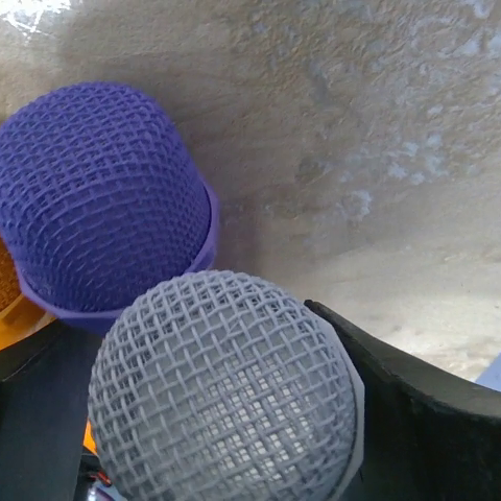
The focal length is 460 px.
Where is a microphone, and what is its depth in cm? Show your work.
Position in the image: (225, 401)
Edge pixels: (90, 385), (362, 385)
Size in pixels = 362 − 90 = 272 px
Physical size ≈ 5.3 cm
Depth = focal length × physical size ÷ size in pixels = 460 × 5.3 ÷ 272 = 9.0 cm
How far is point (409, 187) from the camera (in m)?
0.125
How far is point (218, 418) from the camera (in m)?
0.081
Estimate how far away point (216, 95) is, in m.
0.107
